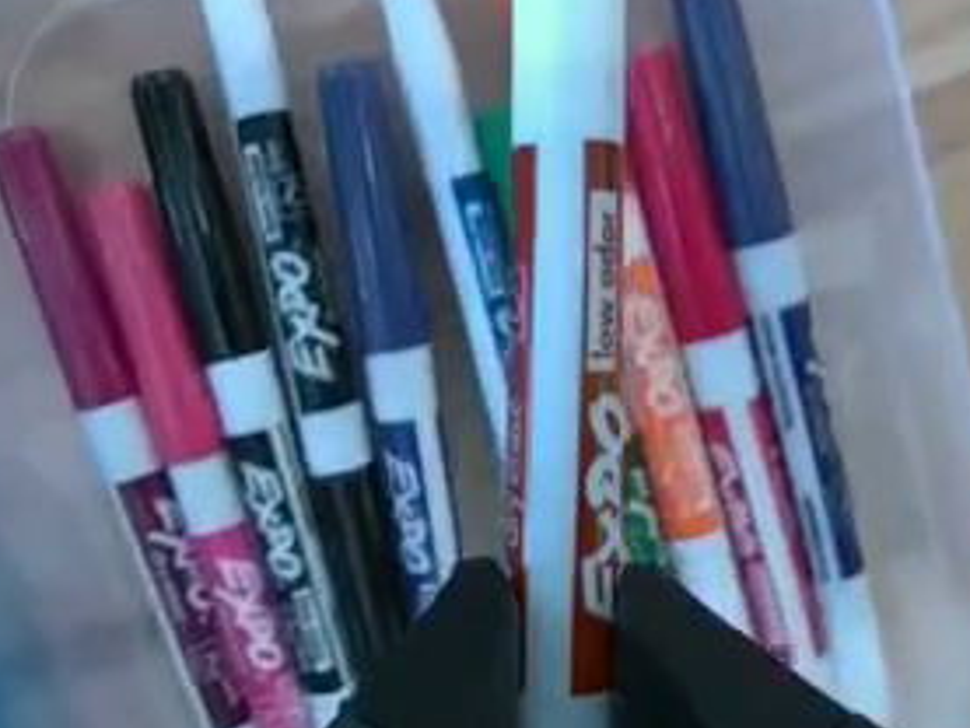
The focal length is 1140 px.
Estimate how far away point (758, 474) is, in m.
0.191
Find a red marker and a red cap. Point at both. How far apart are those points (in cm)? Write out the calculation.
Red marker: at (124, 232), depth ≈ 18.5 cm
Red cap: at (660, 120), depth ≈ 17.7 cm
Difference in the image plane ≈ 8.7 cm
Depth difference = 18.5 - 17.7 = 0.8 cm
Straight-line distance = √(difference in the image plane² + depth difference²) = √(8.7² + 0.8²) = 8.7 cm
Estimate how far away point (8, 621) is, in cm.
21.1
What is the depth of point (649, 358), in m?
0.184
